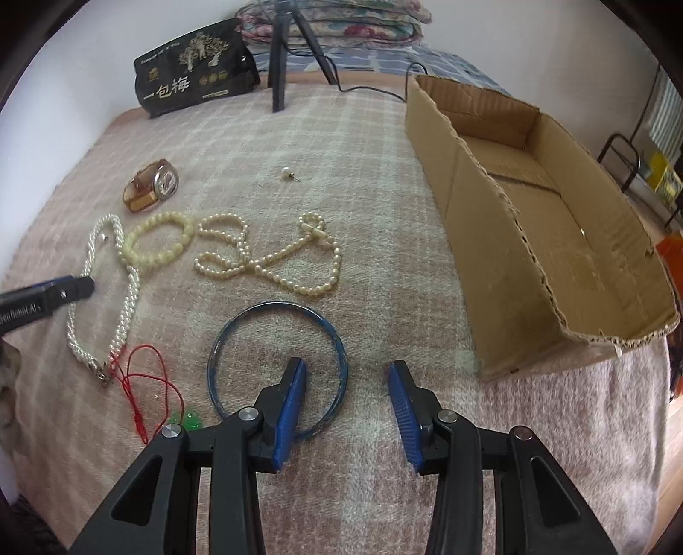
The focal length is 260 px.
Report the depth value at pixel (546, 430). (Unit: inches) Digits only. 3.8
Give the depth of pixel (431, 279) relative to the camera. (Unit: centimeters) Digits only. 13.9
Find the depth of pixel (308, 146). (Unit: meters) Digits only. 0.206
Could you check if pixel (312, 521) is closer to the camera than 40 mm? no
